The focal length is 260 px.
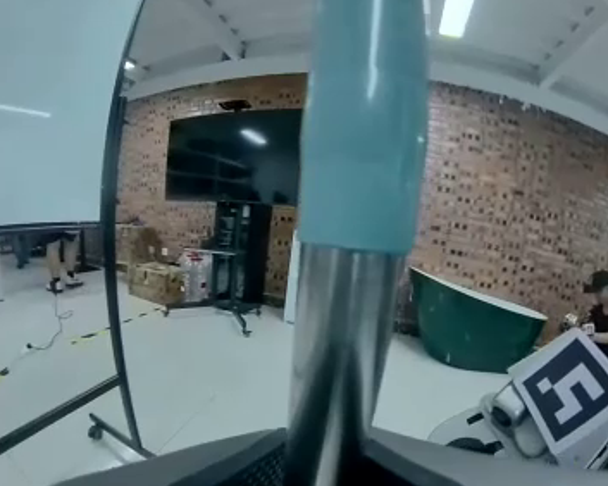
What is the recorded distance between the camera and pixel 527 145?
6.704 feet

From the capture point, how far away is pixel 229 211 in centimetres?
223.6

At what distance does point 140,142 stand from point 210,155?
1.91 m

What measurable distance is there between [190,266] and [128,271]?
733 millimetres

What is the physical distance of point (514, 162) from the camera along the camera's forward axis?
2.08 meters

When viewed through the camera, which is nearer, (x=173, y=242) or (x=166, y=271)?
(x=166, y=271)

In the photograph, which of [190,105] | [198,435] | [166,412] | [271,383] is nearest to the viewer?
[198,435]

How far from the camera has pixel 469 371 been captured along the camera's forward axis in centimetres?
168.1

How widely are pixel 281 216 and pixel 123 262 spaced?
6.857 ft

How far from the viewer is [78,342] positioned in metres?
1.32

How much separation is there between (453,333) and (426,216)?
42.97 inches

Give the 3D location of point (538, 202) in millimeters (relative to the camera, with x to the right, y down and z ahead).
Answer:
(2191, -486, 2017)

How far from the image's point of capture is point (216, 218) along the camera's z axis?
2.26 meters

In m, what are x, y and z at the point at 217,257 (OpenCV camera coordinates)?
(-0.796, 0.121, 2.356)

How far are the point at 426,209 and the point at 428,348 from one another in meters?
1.25

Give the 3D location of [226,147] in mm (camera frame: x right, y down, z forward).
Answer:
(-590, -752, 1984)

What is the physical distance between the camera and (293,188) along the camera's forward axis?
6.166 feet

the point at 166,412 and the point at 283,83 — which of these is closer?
the point at 166,412

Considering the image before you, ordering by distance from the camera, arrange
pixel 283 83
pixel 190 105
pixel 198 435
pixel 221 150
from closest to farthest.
pixel 198 435, pixel 221 150, pixel 283 83, pixel 190 105

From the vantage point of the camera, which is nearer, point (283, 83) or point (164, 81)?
point (283, 83)

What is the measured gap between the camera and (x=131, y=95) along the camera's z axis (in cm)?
315.2

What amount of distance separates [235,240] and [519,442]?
221.7 centimetres

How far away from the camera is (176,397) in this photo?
1.04m
